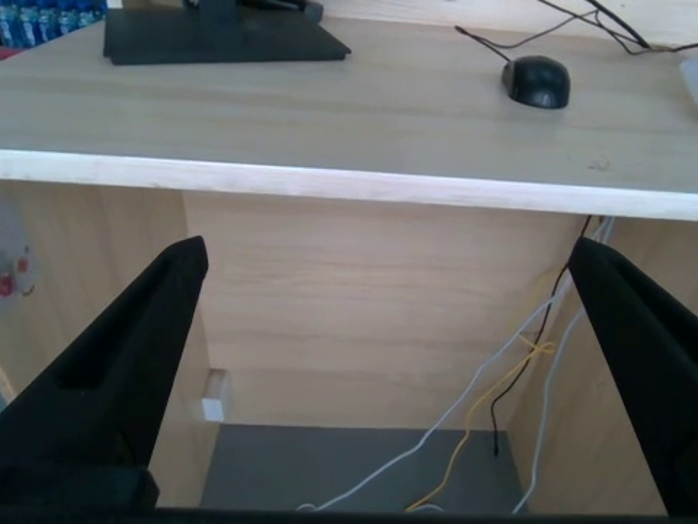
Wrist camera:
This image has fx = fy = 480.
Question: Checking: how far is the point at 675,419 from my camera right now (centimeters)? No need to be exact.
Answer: 9cm.

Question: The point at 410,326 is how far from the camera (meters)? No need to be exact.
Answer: 1.01m.

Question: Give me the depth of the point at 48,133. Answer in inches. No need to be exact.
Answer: 12in.

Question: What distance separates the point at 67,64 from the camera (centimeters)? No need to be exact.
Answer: 41cm.

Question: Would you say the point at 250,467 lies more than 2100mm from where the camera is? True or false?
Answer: False.

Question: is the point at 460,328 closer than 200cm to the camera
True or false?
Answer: True.

